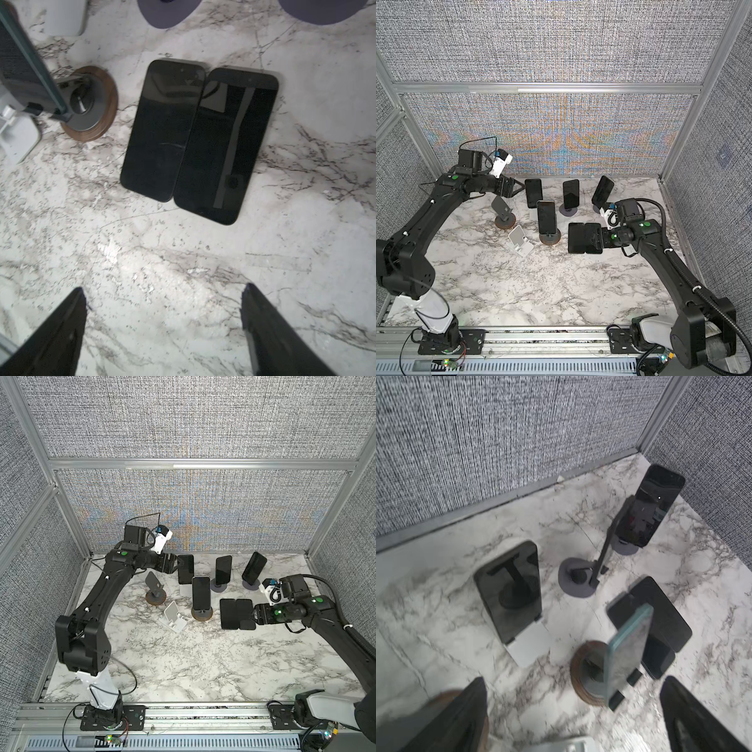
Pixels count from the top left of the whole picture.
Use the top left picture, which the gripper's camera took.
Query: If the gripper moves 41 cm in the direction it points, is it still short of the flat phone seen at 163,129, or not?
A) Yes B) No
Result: B) No
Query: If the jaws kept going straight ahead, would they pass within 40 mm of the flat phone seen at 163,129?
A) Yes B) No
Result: A) Yes
